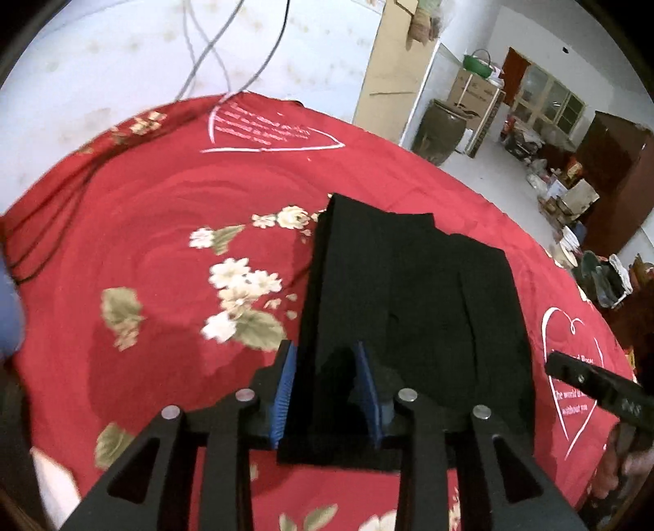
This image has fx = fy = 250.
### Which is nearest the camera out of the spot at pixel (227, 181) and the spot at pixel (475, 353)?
spot at pixel (475, 353)

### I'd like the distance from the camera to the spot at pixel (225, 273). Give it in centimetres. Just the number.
18.0

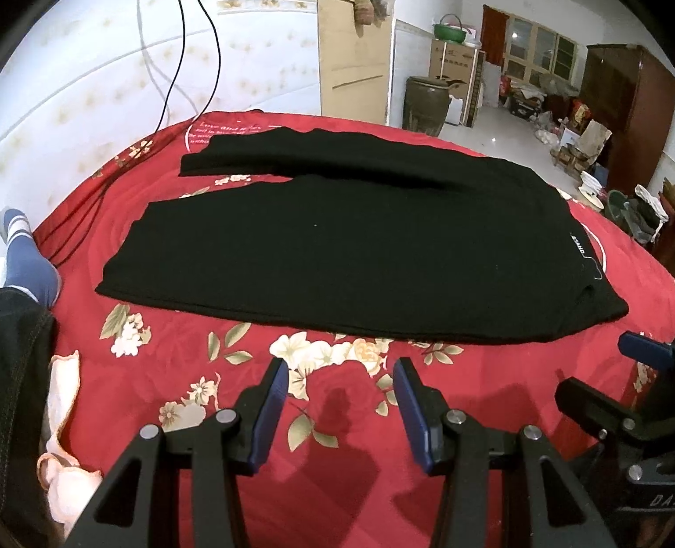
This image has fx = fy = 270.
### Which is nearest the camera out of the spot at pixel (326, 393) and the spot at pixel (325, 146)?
spot at pixel (326, 393)

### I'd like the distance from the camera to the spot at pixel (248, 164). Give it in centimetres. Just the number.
33.1

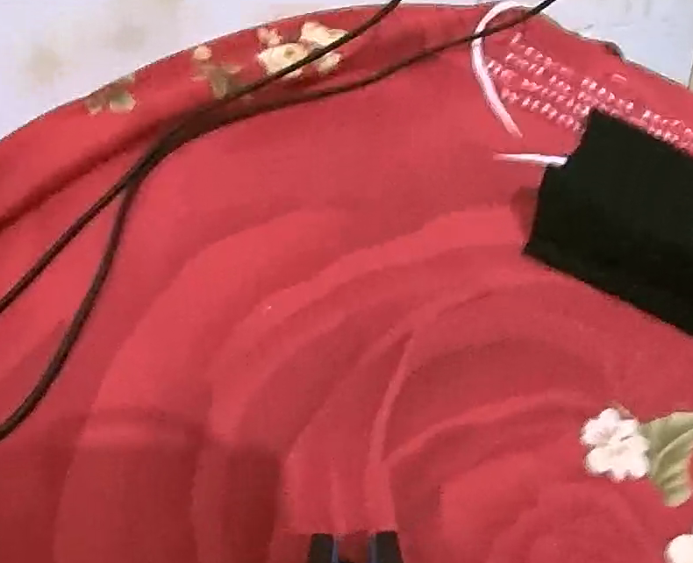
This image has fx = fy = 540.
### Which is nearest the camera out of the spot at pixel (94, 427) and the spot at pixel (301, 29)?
spot at pixel (94, 427)

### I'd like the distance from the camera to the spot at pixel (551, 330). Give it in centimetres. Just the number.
15.9

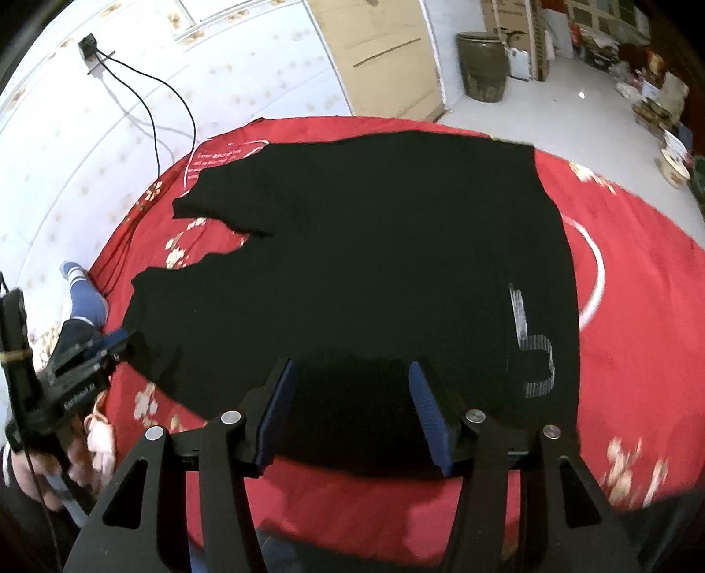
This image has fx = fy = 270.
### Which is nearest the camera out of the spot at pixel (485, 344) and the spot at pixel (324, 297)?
spot at pixel (485, 344)

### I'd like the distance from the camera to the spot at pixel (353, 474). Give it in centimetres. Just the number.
16.6

